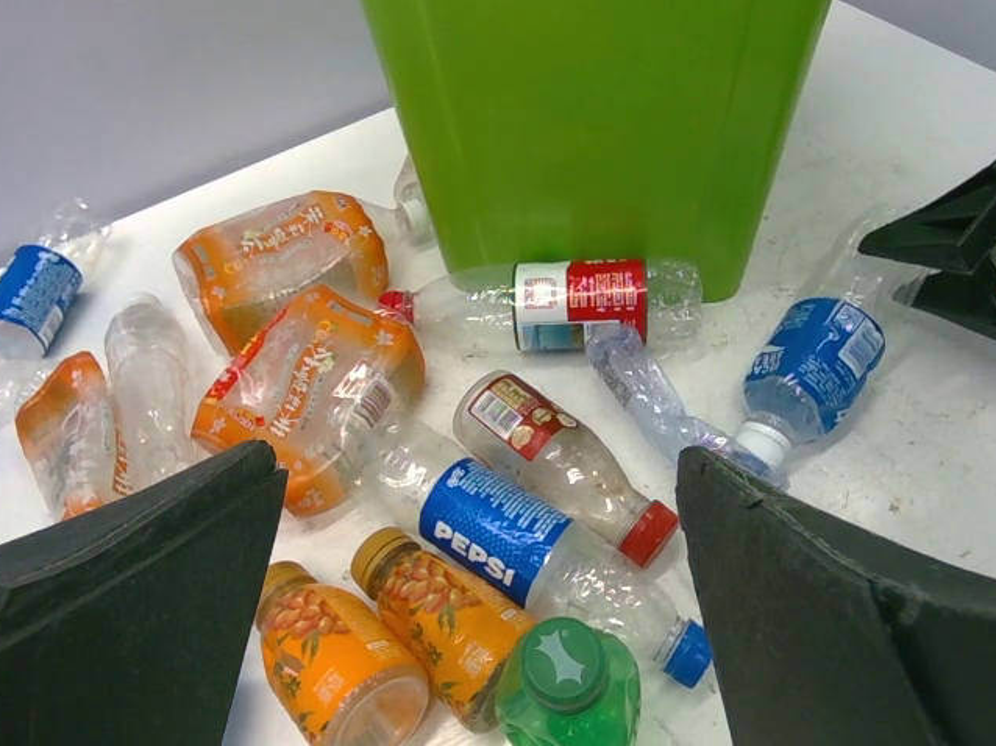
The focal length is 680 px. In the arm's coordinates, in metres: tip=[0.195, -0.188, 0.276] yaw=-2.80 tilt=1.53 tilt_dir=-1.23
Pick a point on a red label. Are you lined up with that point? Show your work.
Red label: at (522, 417)
Where the gripper would land if lowered straight down: (521, 631)
Offset right in the image ≈ -0.005 m
Offset up in the image ≈ 0.153 m
Image right, in the arm's axes = (cos(yaw), sin(yaw)) = (cos(-2.80), sin(-2.80)) = (-0.942, -0.335)
Image up, in the arm's axes = (-sin(yaw), cos(yaw)) = (0.335, -0.942)
Move = offset right × image right + offset up × image up = -0.005 × (-0.942, -0.335) + 0.153 × (0.335, -0.942) = (0.056, -0.142) m
Target = tip + move = (0.195, -0.188) + (0.056, -0.142) = (0.251, -0.330) m
Length of the move = √(0.056² + (-0.142)²) = 0.153 m
Lined up (within 0.02 m)? 0.153 ≥ 0.02, so no
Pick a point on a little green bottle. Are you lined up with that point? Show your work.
Little green bottle: at (567, 690)
Where the gripper would land if lowered straight down: (521, 631)
Offset right in the image ≈ 0.017 m
Offset up in the image ≈ -0.025 m
Image right, in the arm's axes = (cos(yaw), sin(yaw)) = (cos(-2.80), sin(-2.80)) = (-0.942, -0.335)
Image up, in the arm's axes = (-sin(yaw), cos(yaw)) = (0.335, -0.942)
Move = offset right × image right + offset up × image up = 0.017 × (-0.942, -0.335) + (-0.025) × (0.335, -0.942) = (-0.024, 0.018) m
Target = tip + move = (0.195, -0.188) + (-0.024, 0.018) = (0.171, -0.170) m
Length of the move = √((-0.024)² + 0.018²) = 0.030 m
Lined up (within 0.02 m)? 0.030 ≥ 0.02, so no
